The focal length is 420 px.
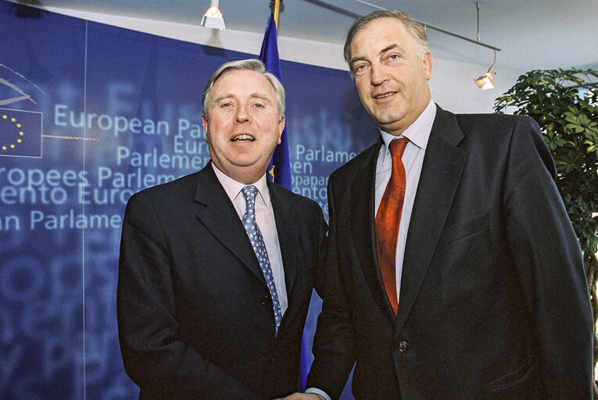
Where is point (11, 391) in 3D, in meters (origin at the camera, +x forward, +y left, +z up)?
(2.90, 1.98, -1.31)

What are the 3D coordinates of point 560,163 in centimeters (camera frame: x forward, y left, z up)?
(323, -201, 28)

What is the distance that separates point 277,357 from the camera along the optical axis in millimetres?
1583

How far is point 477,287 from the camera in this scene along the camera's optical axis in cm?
130

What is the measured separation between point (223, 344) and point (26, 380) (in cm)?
230

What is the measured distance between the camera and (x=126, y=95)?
10.9 feet

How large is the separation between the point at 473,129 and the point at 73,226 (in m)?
2.83

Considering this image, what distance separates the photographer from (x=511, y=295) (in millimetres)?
1338

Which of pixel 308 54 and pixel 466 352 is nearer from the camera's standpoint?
pixel 466 352

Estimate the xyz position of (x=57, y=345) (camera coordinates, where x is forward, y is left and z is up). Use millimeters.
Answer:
(3041, 1741, -1051)

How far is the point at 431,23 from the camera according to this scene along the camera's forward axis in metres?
4.39

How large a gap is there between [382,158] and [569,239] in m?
0.69

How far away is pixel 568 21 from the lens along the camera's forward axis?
4320 mm

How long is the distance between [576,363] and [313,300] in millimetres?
2845

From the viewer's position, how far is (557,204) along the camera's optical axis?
1266mm

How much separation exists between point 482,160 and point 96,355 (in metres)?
3.08

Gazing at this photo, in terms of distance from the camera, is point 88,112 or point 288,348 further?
point 88,112

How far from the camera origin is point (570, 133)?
3.22 m

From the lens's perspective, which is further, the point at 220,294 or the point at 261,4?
the point at 261,4

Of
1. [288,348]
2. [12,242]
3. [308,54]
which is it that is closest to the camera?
[288,348]

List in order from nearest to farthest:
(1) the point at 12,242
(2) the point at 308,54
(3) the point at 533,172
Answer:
1. (3) the point at 533,172
2. (1) the point at 12,242
3. (2) the point at 308,54

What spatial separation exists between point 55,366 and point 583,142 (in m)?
4.26

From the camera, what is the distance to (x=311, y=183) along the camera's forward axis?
4.01 m
